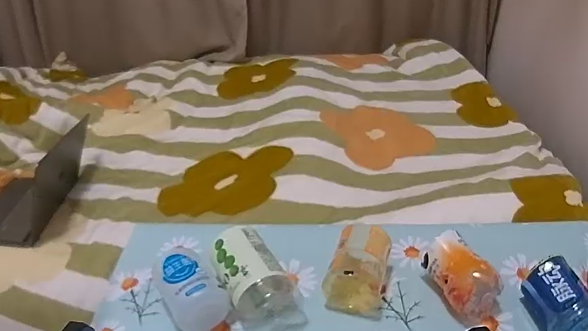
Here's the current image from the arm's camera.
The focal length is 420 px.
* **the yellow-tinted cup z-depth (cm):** 39.5
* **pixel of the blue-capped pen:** Not in frame.
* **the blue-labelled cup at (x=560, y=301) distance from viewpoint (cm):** 34.8
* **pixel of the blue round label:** (x=180, y=268)
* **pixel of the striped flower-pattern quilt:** (x=284, y=145)
